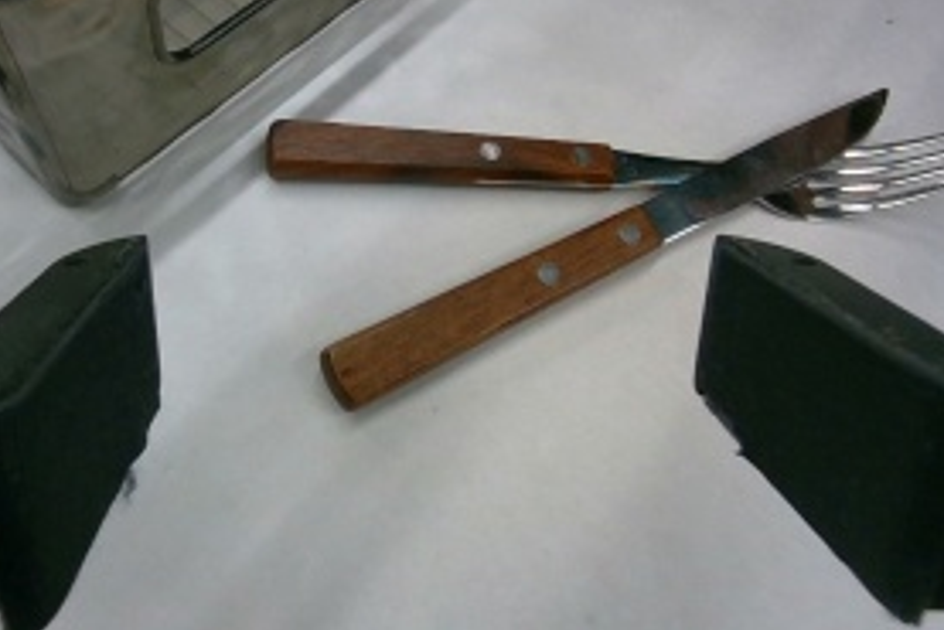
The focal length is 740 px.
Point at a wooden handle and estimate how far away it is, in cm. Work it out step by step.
Pixel: (434, 332)
Edge pixels: (477, 276), (503, 328)
Size in the image = sqrt((503 - 477)^2 + (328 - 276)^2) = 58 px
Actual size ≈ 1.4 cm
Depth = focal length * actual size / size in the image = 740 * 1.4 / 58 = 17.9 cm
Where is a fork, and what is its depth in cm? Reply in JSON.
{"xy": [891, 175], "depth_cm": 23.2}
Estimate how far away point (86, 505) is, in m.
0.074
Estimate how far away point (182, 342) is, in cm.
18.2
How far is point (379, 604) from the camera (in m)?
0.159
